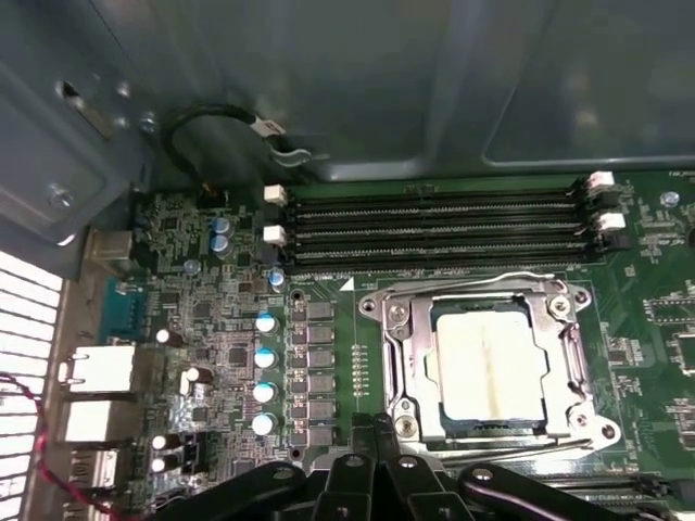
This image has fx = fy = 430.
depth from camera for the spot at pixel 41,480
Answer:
Approximately 0.144 meters.
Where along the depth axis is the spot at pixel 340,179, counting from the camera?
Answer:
The depth is 0.213 meters.
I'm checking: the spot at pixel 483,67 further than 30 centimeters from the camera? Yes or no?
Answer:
No.
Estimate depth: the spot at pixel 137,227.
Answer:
Depth: 0.205 meters.
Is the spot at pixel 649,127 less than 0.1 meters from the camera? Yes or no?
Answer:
No.
